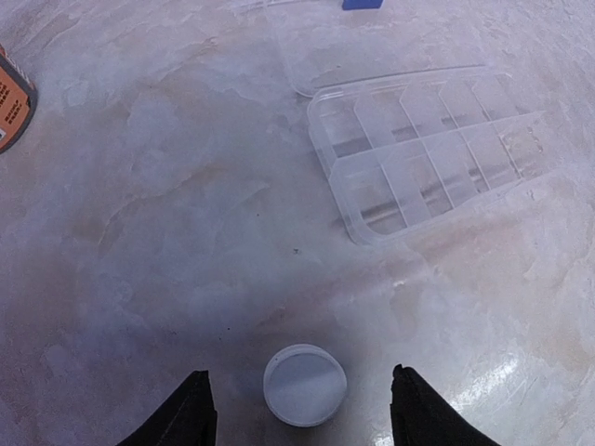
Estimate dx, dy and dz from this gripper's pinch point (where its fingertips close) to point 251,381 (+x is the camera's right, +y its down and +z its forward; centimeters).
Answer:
(-1.9, 0.7, 1.6)

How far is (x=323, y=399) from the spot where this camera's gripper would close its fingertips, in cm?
1.3

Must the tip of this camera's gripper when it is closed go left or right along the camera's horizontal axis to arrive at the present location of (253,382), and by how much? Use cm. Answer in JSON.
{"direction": "left", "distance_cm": 1.8}

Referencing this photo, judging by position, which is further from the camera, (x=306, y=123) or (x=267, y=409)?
(x=306, y=123)

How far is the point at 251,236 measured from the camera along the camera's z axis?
12.5 centimetres

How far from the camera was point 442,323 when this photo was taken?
0.121 metres

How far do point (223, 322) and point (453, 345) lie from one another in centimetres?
9.3

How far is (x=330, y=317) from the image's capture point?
0.119m

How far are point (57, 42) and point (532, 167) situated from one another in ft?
0.961

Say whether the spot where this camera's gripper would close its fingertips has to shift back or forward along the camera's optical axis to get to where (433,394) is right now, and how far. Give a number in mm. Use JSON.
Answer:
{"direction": "back", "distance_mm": 21}

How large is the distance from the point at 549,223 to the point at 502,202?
0.116 feet

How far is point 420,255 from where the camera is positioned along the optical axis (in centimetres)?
12.8

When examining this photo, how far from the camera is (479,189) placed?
0.139 m

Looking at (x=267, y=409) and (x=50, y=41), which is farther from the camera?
(x=50, y=41)

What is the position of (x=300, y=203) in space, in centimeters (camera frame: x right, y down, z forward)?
(0.1, -0.8, 13.0)

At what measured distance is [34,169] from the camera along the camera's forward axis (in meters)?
0.124

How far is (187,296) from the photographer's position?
0.117 m

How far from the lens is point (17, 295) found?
4.27 inches

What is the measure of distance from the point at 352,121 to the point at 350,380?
0.109 meters

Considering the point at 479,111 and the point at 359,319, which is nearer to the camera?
the point at 359,319

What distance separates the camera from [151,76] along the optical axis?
0.141 m

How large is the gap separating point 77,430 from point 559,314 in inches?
9.11

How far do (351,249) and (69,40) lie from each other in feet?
0.674

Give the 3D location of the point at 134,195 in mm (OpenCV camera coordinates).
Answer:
(-68, -12, 125)

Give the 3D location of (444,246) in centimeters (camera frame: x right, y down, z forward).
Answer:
(6.2, 1.0, 13.0)
